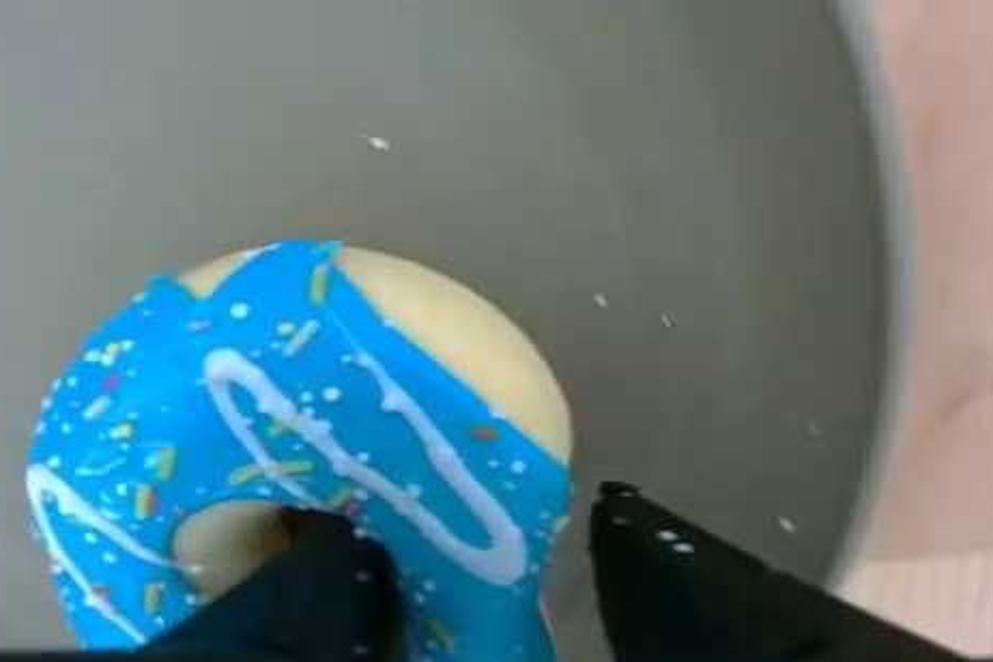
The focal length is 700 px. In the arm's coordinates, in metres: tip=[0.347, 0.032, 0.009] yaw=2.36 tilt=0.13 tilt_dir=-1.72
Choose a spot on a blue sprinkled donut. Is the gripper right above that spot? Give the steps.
Blue sprinkled donut: at (304, 465)
Spot straight below the gripper: (487, 507)
Gap right in the image ≈ -0.023 m
Gap up in the image ≈ 0.017 m
Image right, in the arm's axes = (cos(yaw), sin(yaw)) = (cos(2.36), sin(2.36)) = (-0.710, 0.704)
Image up, in the arm's axes = (-sin(yaw), cos(yaw)) = (-0.704, -0.710)
Move = gap right · image right + gap up · image up = -0.023 · (-0.710, 0.704) + 0.017 · (-0.704, -0.710) = (0.004, -0.028) m
New position = tip + move = (0.347, 0.032) + (0.004, -0.028) = (0.351, 0.004) m
Length of the move = √(0.004² + (-0.028)²) = 0.028 m
Lined up (within 0.02 m)? 0.028 ≥ 0.02, so no
